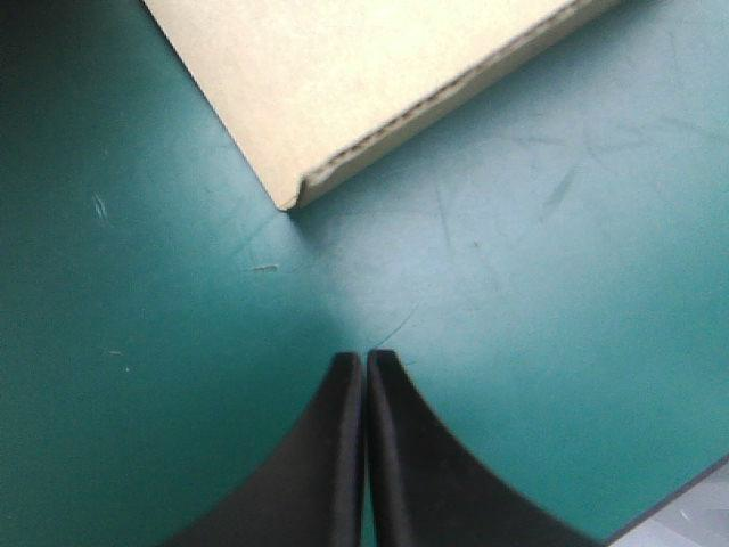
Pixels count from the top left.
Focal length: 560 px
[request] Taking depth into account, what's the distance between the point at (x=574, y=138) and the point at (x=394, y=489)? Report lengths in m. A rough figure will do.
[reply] It comes to 0.15 m.
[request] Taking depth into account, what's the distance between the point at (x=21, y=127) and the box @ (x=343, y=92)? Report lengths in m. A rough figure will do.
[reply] It comes to 0.09 m.
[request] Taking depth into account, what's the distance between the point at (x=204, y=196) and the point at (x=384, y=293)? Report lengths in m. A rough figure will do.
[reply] It comes to 0.06 m.
